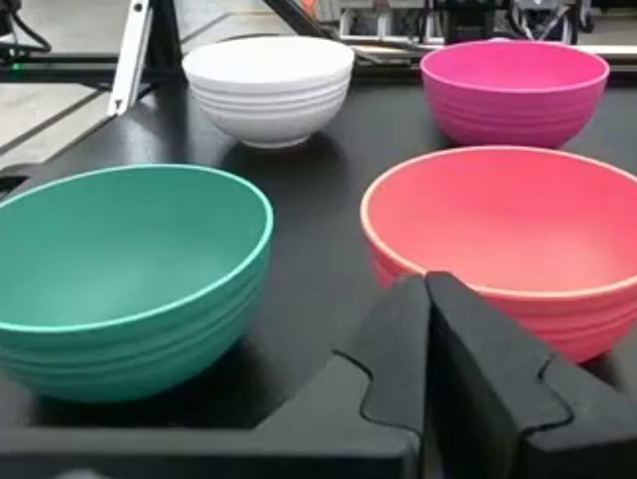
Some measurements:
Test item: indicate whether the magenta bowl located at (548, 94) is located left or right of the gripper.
right
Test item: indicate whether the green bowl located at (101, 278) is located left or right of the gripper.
left
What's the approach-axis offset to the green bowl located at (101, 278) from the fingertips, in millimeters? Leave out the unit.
219
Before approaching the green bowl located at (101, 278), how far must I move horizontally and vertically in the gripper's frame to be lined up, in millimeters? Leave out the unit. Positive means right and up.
(-155, -115)
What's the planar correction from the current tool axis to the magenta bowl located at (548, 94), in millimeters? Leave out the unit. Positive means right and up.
(122, -41)
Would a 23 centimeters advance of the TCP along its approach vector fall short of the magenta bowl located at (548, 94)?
yes
